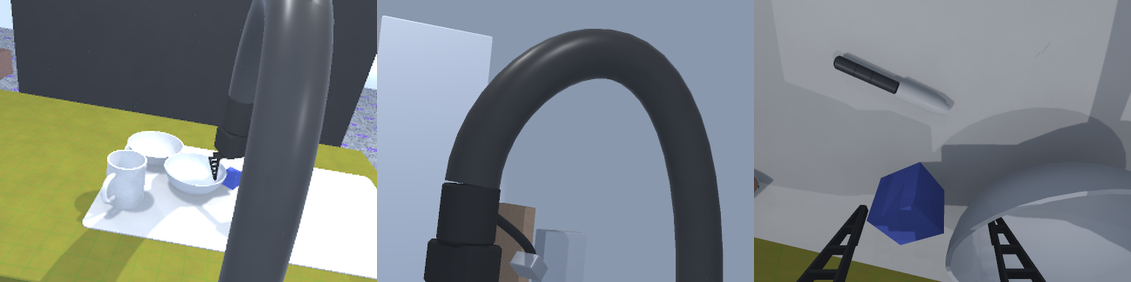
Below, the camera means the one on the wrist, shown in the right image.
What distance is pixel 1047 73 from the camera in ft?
0.33

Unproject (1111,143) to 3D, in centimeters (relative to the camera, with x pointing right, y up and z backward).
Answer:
(10.3, -0.2, -12.7)

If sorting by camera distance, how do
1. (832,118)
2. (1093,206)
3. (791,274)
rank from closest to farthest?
(832,118), (1093,206), (791,274)

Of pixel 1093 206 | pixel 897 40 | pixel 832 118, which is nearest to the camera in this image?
pixel 897 40

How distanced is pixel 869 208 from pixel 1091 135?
16.9 centimetres

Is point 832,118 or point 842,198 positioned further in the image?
point 842,198

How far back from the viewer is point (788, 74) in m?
0.10

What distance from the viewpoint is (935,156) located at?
0.14m

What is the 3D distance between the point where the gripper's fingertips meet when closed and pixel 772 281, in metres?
0.31

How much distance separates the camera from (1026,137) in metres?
0.12

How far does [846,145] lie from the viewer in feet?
0.43

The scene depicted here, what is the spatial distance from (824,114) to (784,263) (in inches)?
9.57

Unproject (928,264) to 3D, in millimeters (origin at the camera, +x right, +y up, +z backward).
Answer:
(-17, -143, -238)

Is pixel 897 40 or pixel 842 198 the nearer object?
pixel 897 40

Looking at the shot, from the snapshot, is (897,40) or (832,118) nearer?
(897,40)

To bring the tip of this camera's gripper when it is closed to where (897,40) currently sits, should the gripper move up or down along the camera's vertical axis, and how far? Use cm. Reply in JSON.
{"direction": "up", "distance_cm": 8.7}

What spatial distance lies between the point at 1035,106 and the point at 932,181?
81 millimetres

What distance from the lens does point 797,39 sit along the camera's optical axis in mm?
94

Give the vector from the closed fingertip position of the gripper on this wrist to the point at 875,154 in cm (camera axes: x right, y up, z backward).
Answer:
(-3.4, 3.3, -0.7)

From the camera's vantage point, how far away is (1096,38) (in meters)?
0.09

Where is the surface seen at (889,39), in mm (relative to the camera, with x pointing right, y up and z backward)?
(-24, 46, -93)

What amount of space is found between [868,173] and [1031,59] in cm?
12.3

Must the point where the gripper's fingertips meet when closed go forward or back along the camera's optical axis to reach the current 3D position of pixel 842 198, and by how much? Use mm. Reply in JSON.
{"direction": "forward", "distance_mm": 36}

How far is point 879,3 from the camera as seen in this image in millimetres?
85

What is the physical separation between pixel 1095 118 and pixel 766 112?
0.609ft

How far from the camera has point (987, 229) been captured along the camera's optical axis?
0.17 metres
